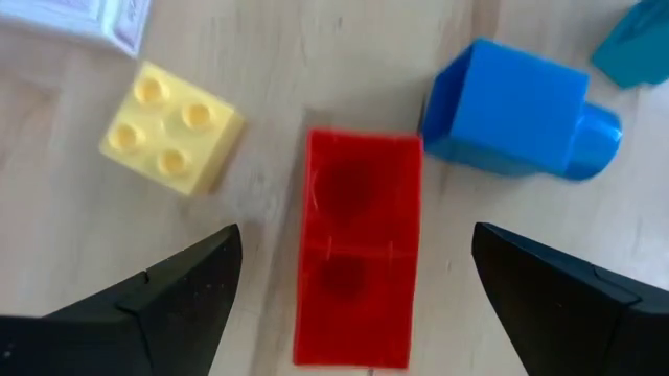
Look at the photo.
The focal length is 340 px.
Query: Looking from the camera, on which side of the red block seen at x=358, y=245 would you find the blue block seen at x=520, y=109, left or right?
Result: right
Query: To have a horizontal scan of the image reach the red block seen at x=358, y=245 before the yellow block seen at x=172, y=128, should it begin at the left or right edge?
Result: right
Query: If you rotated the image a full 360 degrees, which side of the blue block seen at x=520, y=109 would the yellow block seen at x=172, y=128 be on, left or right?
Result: left
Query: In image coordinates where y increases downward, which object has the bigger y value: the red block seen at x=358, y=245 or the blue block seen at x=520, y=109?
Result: the red block
